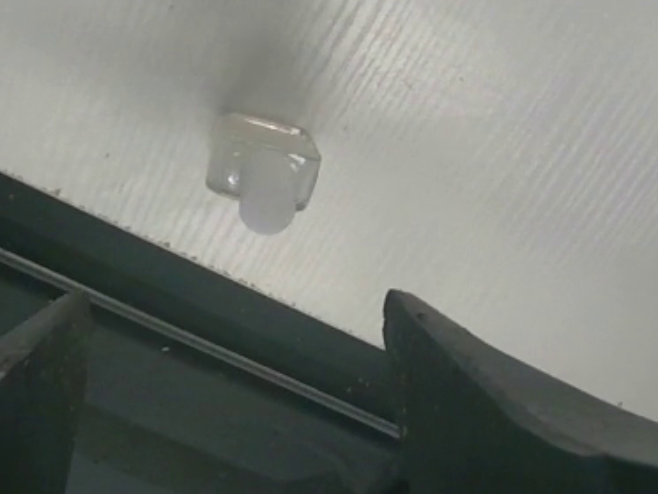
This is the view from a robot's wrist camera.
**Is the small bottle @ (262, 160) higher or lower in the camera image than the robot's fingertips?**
higher

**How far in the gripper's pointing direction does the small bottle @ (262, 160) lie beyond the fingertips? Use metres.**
about 0.067 m

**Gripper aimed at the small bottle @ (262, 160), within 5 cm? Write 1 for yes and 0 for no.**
1

